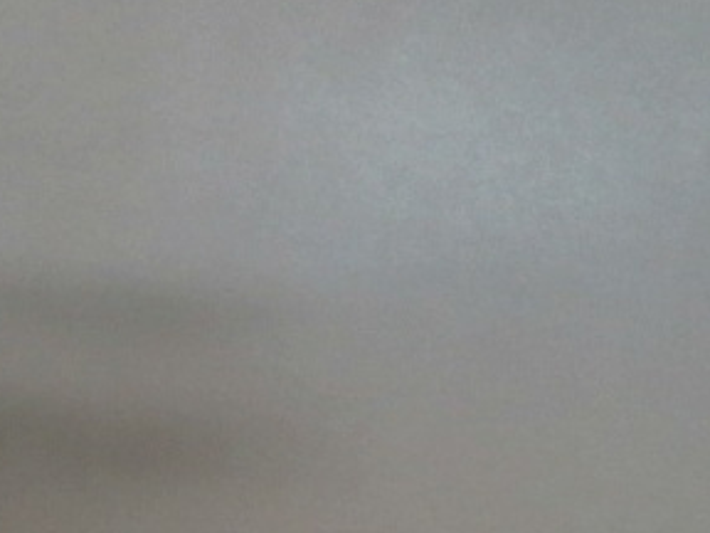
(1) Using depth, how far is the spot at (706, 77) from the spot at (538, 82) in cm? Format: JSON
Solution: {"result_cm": 10.0}
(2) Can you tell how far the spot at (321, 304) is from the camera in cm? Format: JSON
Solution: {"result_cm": 58.2}
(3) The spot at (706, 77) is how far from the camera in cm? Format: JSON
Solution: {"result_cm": 58.9}
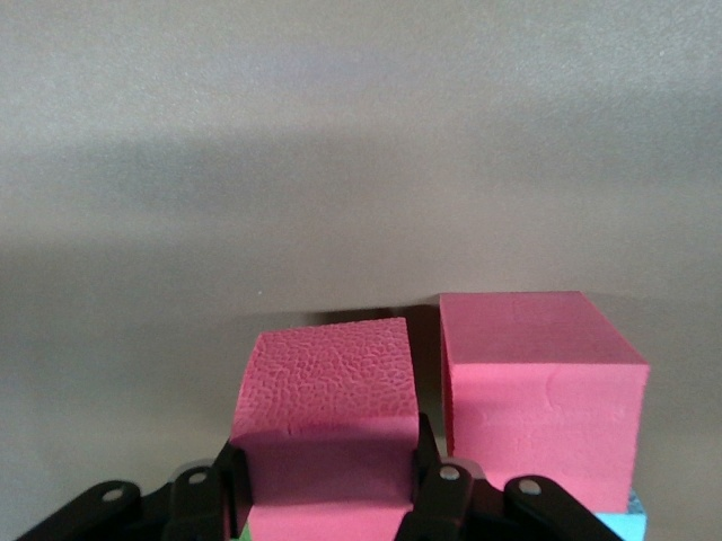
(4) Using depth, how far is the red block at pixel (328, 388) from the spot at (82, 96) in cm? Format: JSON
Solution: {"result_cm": 16.1}
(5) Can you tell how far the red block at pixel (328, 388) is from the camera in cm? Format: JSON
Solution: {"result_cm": 14.6}
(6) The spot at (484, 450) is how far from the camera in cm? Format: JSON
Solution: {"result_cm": 14.9}
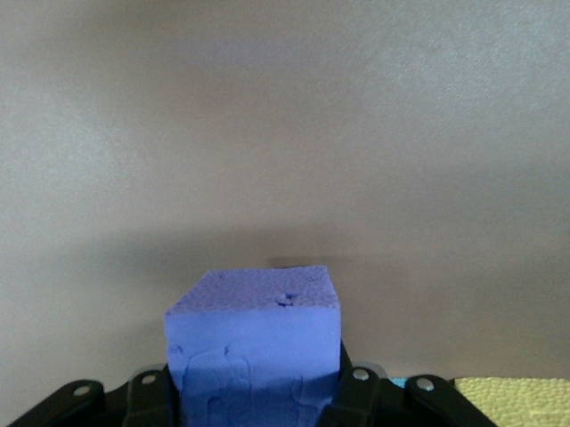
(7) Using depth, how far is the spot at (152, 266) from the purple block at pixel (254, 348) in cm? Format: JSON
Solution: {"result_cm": 12.2}
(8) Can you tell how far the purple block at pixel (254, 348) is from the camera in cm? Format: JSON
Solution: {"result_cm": 11.1}
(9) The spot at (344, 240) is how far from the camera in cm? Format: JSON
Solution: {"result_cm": 19.0}
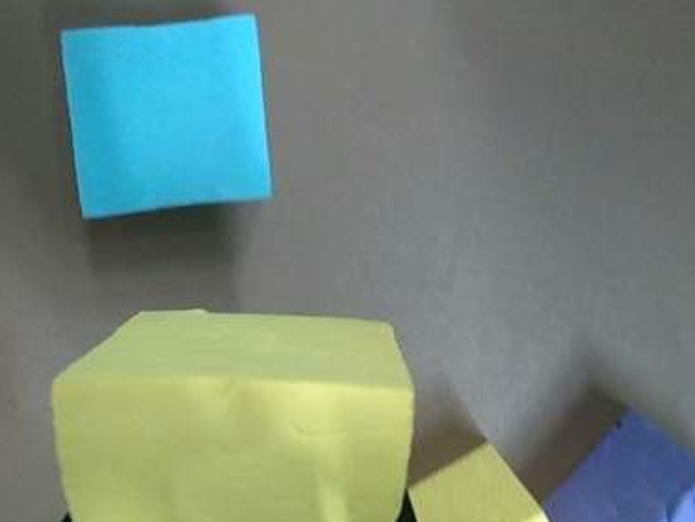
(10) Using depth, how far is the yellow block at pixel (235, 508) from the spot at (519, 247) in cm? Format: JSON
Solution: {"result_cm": 20.4}
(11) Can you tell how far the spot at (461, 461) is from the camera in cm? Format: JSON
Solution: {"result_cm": 31.5}
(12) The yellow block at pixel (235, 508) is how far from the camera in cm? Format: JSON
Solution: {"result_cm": 13.0}
